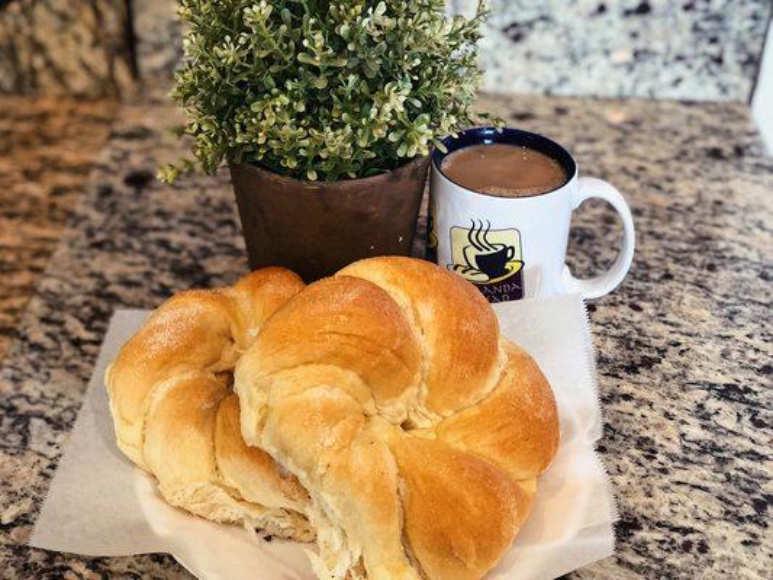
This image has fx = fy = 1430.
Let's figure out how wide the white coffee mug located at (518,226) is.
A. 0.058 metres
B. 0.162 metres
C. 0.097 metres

C

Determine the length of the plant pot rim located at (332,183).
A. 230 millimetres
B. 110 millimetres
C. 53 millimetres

B

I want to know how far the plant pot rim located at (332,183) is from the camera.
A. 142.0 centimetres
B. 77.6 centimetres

B

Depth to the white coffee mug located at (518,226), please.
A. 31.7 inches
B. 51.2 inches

A

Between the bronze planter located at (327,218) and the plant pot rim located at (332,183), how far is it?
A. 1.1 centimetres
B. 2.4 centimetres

B

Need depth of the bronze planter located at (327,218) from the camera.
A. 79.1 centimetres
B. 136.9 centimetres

A

